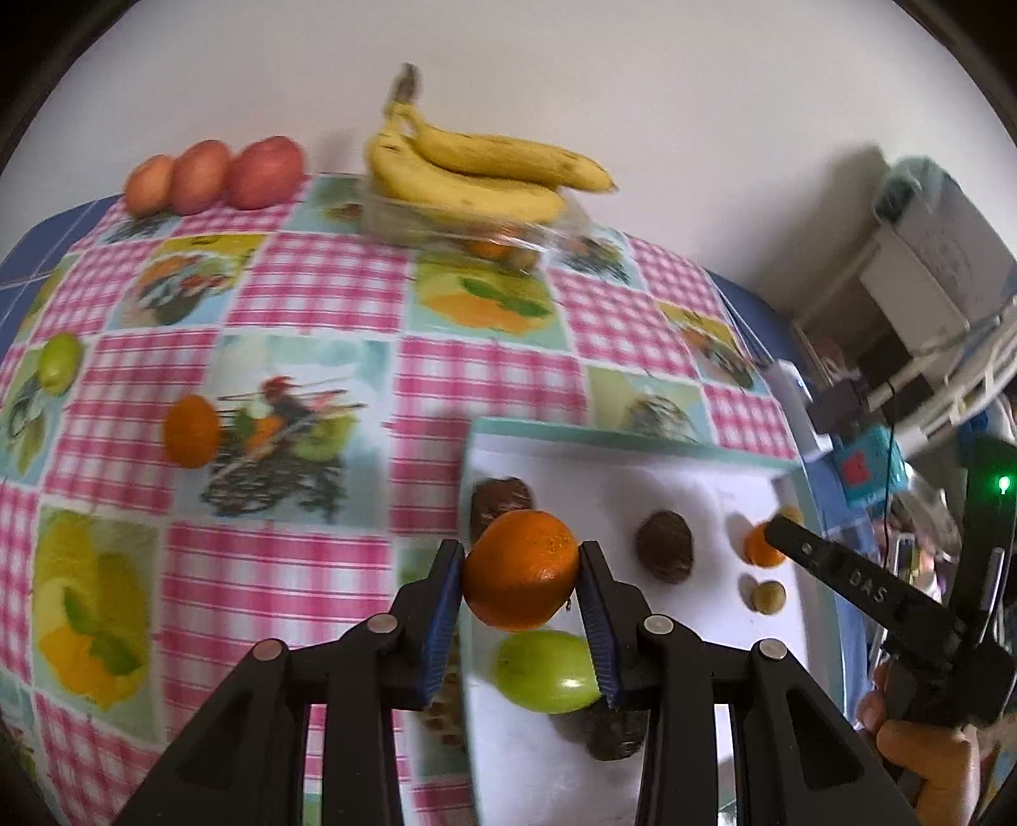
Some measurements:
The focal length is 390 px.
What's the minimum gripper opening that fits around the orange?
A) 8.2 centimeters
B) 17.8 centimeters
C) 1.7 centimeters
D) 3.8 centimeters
D) 3.8 centimeters
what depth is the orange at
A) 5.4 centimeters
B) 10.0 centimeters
B) 10.0 centimeters
